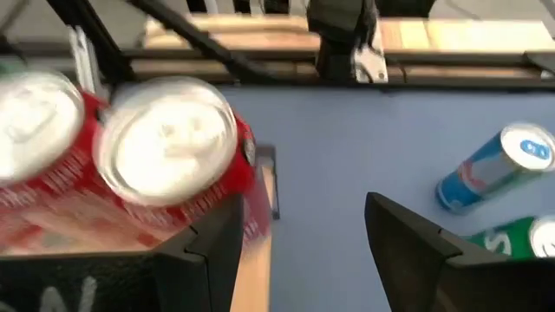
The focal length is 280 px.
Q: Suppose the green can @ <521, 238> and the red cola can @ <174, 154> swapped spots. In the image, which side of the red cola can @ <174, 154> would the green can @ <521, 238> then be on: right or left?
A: Left.
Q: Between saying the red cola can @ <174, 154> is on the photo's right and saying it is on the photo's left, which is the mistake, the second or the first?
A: The first.
